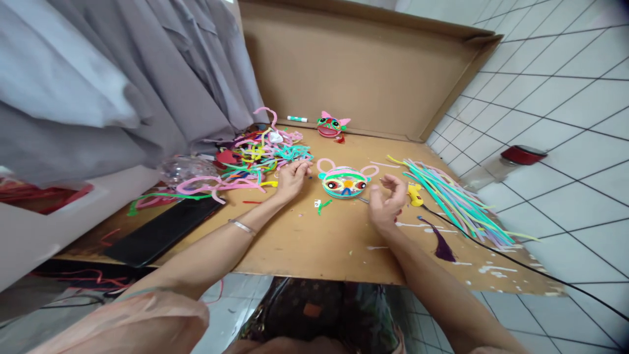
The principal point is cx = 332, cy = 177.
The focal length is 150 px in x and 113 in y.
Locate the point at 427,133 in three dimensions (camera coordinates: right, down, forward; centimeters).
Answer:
(50.1, -30.5, 80.7)

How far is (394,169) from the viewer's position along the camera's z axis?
0.565 meters

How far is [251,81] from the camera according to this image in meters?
0.500

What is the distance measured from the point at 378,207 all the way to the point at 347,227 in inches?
4.36

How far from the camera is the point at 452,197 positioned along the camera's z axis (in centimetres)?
44.0

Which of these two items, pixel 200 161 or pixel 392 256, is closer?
pixel 392 256

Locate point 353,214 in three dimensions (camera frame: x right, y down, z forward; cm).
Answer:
(4.9, 11.8, 36.9)

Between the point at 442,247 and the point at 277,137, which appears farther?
the point at 277,137

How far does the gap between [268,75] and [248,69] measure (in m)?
0.301

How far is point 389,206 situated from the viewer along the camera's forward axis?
0.270 metres

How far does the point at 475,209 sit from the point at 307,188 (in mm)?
454

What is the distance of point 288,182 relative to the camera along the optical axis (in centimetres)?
32.4

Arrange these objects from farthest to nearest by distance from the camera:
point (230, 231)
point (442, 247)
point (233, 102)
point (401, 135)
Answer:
point (401, 135) > point (233, 102) > point (442, 247) > point (230, 231)

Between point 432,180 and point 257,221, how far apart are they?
20.28 inches

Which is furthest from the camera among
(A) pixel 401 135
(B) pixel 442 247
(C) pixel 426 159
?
(A) pixel 401 135

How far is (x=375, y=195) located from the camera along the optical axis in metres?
0.280

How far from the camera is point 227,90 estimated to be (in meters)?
0.406

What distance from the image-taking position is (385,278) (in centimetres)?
27.0

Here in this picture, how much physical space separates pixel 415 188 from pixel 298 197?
1.109 ft

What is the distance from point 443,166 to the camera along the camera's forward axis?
0.619 metres

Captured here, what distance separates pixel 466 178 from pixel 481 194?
3.68 inches

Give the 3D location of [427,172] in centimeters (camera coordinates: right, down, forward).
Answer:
(32.6, -2.0, 52.4)

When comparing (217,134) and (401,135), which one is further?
(401,135)
